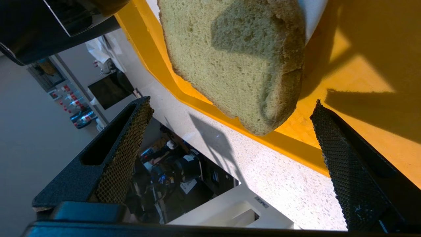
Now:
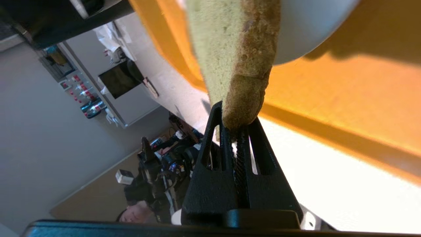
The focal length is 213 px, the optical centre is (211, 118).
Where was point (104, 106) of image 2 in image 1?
[95, 116]
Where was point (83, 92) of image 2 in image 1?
[73, 102]
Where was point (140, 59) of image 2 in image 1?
[130, 71]
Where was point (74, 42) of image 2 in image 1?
[64, 53]
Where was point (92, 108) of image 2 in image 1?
[82, 118]
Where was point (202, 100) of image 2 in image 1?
[189, 113]
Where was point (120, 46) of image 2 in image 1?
[110, 58]
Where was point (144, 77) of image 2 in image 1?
[134, 88]
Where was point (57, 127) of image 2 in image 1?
[45, 137]
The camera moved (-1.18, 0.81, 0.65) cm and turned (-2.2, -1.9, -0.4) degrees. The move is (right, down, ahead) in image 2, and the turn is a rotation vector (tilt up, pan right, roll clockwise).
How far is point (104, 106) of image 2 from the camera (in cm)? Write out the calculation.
In image 1: (95, 116)
Lens distortion: small
Without the rotation = (95, 116) rotated by (2.2, 1.9, 0.4) degrees = (104, 107)
Disparity in y = 107 - 106 = 1 px, too small to triangulate
Estimated depth: about 176.7 cm
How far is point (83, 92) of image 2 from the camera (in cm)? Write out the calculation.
In image 1: (73, 102)
Lens distortion: small
Without the rotation = (73, 102) rotated by (2.2, 1.9, 0.4) degrees = (82, 93)
Disparity in x = 82 - 83 = -1 px, too small to triangulate
Estimated depth: about 169.9 cm
